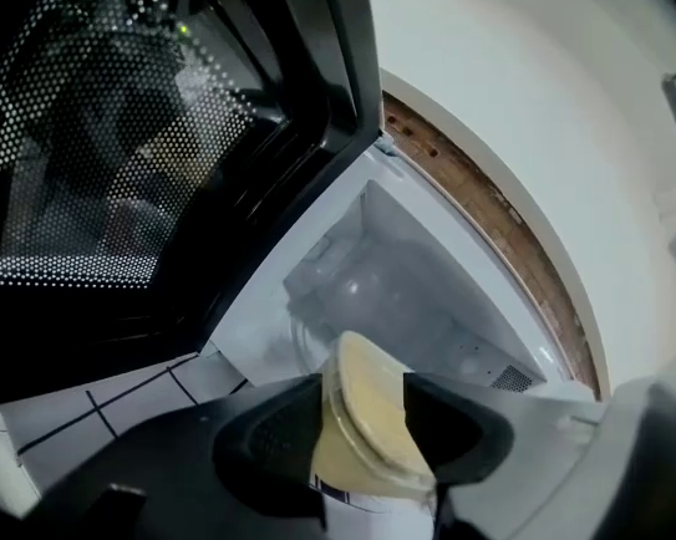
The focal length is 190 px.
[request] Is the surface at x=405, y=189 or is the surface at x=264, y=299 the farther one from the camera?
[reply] the surface at x=264, y=299
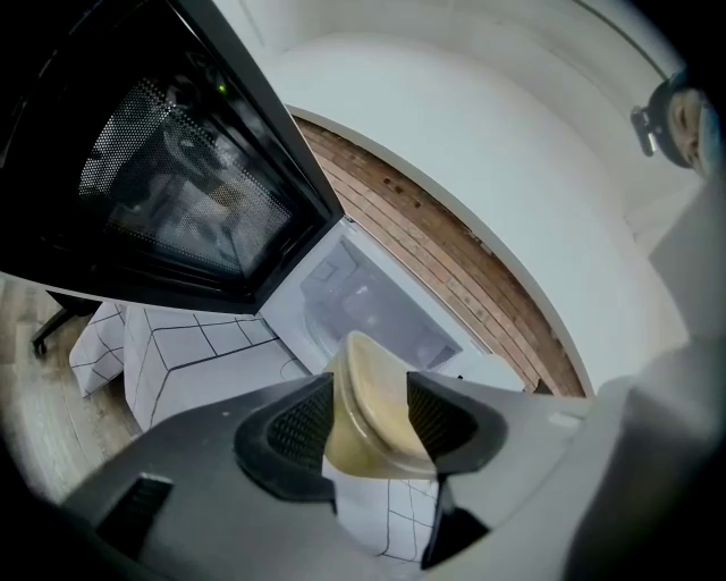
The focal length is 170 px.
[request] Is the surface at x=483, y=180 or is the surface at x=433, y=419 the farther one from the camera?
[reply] the surface at x=483, y=180
